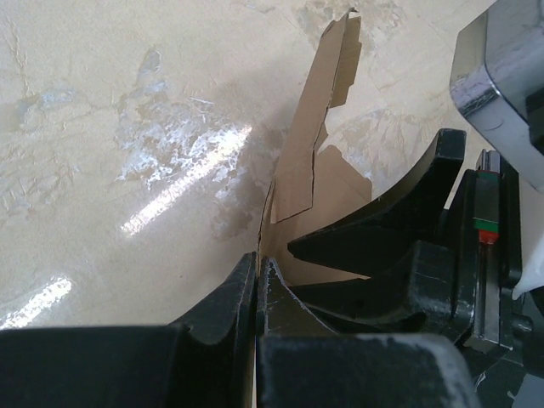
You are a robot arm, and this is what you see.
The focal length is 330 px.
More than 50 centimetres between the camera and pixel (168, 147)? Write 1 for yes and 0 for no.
0
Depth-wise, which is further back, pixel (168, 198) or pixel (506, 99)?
pixel (168, 198)
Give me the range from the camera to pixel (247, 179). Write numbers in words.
twenty-nine centimetres
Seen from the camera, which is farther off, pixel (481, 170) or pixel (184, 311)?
pixel (184, 311)
